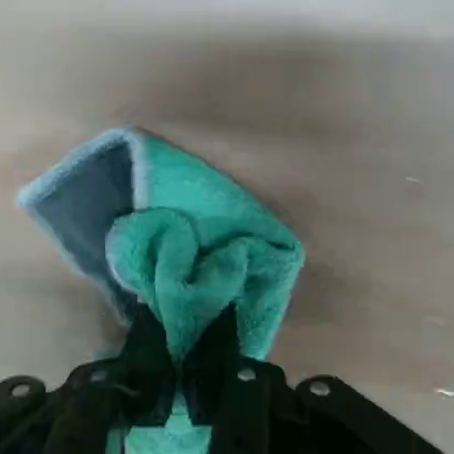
- Planning a pinch grasp on the cloth @ (153,224): how wide is it?
- roughly 10.2cm
- I'd like the distance from the camera to the cloth @ (153,224).
- roughly 13.9cm
